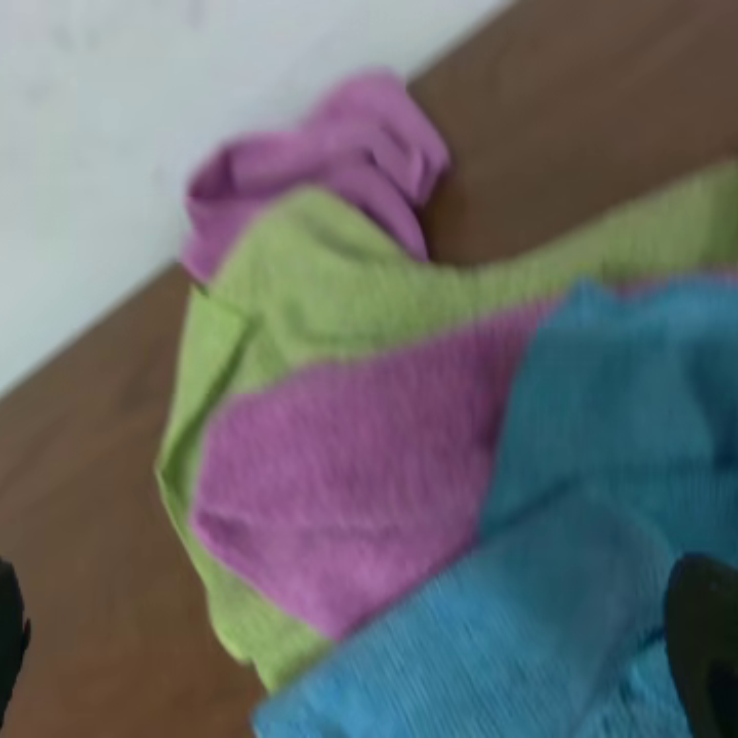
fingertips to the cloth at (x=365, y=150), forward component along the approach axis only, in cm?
Approximately 30.8 centimeters.

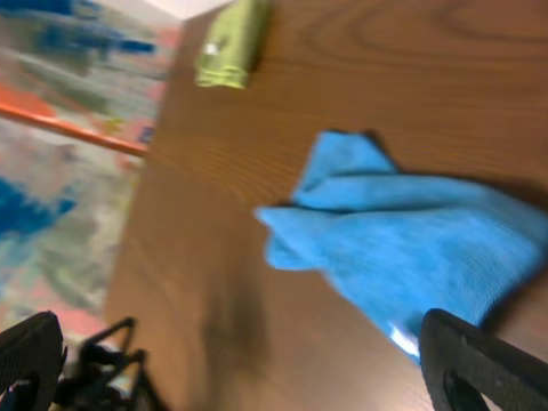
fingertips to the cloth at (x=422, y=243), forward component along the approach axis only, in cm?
Approximately 17.3 centimeters.

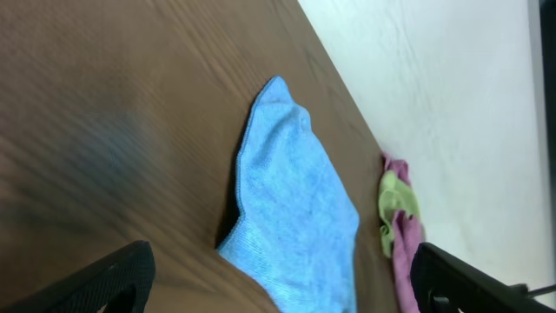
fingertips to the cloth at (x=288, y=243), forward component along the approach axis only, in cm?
Approximately 17.5 centimeters.

